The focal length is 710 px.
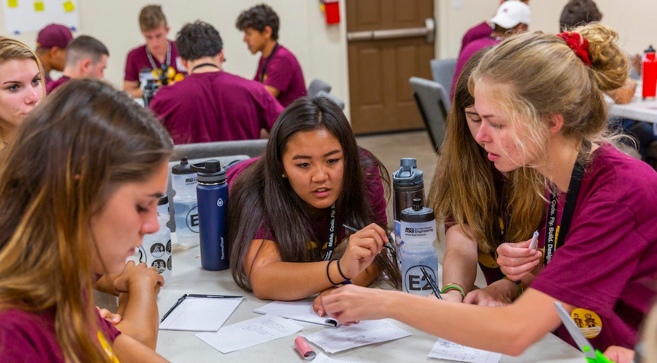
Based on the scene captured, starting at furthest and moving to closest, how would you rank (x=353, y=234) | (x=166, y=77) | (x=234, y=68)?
(x=234, y=68)
(x=166, y=77)
(x=353, y=234)

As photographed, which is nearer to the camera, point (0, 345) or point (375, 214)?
point (0, 345)

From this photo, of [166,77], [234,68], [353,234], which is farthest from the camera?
[234,68]

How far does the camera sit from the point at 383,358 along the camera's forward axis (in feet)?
5.03

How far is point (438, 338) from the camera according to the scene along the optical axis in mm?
1613

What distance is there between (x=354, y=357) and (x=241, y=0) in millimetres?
5556

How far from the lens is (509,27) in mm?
4579

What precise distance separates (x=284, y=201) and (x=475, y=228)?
1.79 ft

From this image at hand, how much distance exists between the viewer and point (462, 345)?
1.55 meters

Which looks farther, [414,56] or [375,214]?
[414,56]

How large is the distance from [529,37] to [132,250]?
101cm

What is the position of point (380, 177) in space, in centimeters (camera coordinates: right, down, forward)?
(16, -1, 219)

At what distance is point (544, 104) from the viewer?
152 centimetres

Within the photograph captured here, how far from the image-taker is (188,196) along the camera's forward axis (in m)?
2.33

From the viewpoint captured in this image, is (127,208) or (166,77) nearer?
(127,208)

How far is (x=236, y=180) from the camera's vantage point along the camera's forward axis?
2160 millimetres

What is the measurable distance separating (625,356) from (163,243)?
4.06 ft

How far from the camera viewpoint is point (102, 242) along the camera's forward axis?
1.03 metres

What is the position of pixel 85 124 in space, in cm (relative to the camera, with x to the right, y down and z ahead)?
(-34, -8, 99)

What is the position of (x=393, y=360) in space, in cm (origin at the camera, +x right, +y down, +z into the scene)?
(14, 38, 152)

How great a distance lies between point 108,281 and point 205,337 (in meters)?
0.39

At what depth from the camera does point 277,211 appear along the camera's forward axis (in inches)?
79.1

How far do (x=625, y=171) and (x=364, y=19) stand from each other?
18.7 ft
